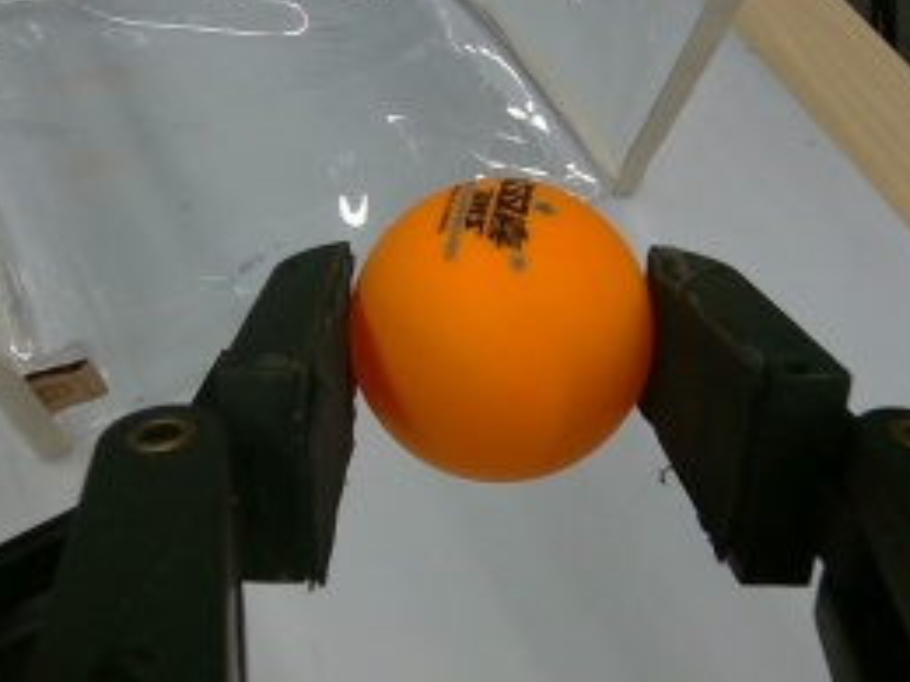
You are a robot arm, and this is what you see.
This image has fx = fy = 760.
(1) With the gripper opened to 2 centimetres, will the orange ball fit between the fingers? (Y/N)
Solution: N
(2) Tell me the distance between the camera and the orange ball. (in cm) Round it. Write numbers in words.
Solution: seven centimetres
